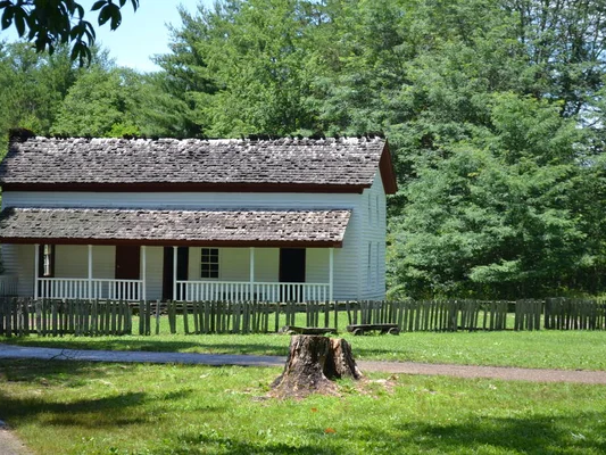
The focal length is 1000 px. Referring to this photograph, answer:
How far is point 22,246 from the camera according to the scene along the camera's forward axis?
3892 centimetres

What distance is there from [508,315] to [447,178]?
27.3 ft

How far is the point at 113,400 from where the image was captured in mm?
13232

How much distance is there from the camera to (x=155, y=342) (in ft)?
72.5

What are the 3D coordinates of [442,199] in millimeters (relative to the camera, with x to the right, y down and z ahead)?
(5803, -1156, 41388)

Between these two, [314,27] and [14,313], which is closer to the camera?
[14,313]

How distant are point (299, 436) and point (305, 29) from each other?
59.0m

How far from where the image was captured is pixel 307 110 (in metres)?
55.4

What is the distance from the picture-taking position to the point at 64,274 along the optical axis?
3918 centimetres

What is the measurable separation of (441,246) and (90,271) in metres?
13.6

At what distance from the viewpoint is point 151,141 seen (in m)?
39.7

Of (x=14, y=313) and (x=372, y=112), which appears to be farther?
(x=372, y=112)

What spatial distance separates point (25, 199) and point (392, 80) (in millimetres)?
22625

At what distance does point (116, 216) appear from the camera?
3689 cm

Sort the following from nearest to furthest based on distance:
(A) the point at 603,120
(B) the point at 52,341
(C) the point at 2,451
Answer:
(C) the point at 2,451 < (B) the point at 52,341 < (A) the point at 603,120

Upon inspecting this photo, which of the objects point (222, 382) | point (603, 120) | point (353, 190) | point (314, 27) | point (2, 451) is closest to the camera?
point (2, 451)

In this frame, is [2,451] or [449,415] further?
[449,415]

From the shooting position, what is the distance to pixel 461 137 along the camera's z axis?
148 feet

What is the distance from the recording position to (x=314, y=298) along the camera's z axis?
34.7 m

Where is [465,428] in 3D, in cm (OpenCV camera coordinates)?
(181, 223, 1110)

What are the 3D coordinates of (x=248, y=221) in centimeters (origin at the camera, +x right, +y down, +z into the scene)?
(-195, -22, 3567)

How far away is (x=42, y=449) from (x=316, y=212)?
26.3 m

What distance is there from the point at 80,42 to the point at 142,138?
31398mm
